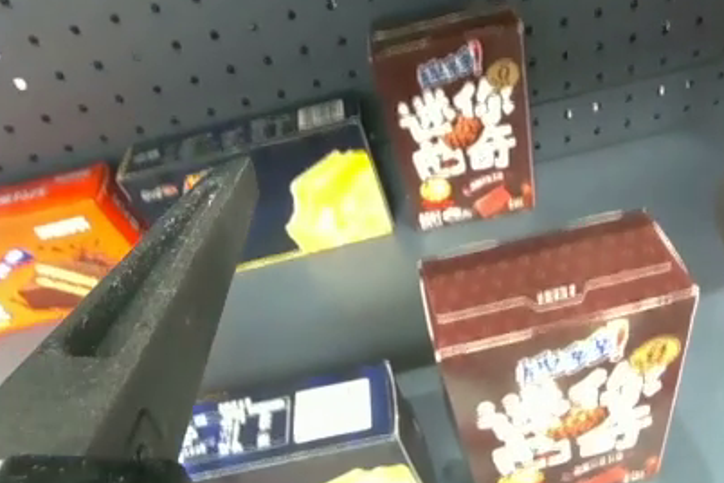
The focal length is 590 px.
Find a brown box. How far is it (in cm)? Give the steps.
Location: (559, 309)
Edge pixels: (447, 392), (689, 330)
Size in pixels = √((689 - 447)² + (392 - 330)²) = 250 px
True size ≈ 8.9 cm
Distance = focal length × true size / size in pixels = 590 × 8.9 / 250 = 21.0 cm
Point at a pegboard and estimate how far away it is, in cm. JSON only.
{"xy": [96, 18], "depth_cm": 34.1}
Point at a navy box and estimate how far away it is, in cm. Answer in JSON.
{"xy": [303, 447], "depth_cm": 22.4}
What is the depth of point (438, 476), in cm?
31.5
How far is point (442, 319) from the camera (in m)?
0.200
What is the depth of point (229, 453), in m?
0.228
